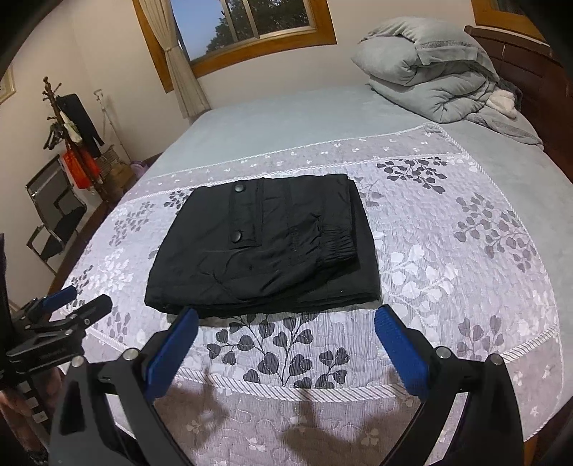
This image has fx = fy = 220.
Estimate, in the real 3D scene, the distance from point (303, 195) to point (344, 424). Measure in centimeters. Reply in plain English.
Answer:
Point (303, 195) and point (344, 424) are 29.8 centimeters apart.
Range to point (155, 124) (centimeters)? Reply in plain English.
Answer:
From the viewpoint of this photo, point (155, 124) is 188.4 centimeters away.
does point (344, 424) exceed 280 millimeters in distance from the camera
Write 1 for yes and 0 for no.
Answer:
0
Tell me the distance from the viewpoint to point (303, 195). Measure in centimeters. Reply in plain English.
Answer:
Looking through the camera, point (303, 195) is about 29.9 centimeters away.
